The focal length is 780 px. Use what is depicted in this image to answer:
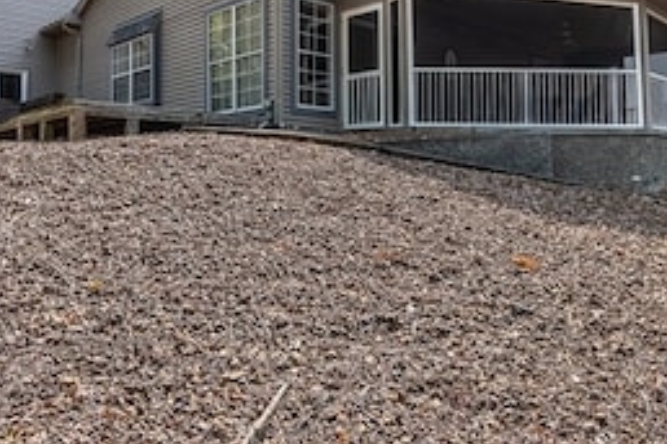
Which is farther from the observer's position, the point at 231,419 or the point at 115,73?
the point at 115,73

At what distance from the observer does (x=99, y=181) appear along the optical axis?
20.0ft

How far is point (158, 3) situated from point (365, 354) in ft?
34.9

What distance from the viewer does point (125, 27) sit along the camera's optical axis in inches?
546

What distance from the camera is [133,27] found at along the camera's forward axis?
1361 cm

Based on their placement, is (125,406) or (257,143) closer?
(125,406)

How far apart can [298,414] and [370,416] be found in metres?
0.31

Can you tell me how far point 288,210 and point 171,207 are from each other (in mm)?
828

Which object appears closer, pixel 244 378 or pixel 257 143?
pixel 244 378

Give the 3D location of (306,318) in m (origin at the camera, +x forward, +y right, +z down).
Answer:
(4.17, -0.13, 0.49)

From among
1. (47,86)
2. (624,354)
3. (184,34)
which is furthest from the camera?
(47,86)

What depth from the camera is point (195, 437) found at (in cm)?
317

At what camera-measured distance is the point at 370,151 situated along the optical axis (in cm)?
870

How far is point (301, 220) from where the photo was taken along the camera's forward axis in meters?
5.60

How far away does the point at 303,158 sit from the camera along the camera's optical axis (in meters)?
7.37

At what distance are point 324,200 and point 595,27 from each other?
9501 mm

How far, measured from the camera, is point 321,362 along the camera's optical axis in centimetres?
377

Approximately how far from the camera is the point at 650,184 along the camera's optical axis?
10.00 metres

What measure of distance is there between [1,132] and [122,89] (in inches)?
130

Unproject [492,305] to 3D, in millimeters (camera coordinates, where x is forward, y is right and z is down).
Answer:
(4565, 933, 471)

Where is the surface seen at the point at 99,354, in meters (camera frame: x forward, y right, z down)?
(3.66, -1.04, 0.58)

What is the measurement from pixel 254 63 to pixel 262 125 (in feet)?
3.64

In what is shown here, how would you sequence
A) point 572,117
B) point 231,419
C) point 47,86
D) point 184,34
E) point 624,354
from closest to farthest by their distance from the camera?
point 231,419, point 624,354, point 572,117, point 184,34, point 47,86
